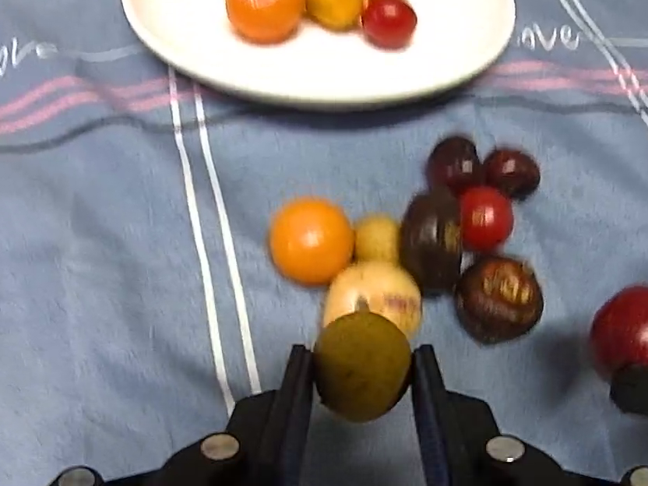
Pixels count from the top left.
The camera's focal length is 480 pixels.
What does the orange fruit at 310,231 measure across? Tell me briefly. Around 35 mm, I'd say.
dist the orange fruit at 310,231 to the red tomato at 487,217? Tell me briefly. ~81 mm
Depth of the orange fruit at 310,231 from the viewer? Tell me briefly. Maybe 192 mm.
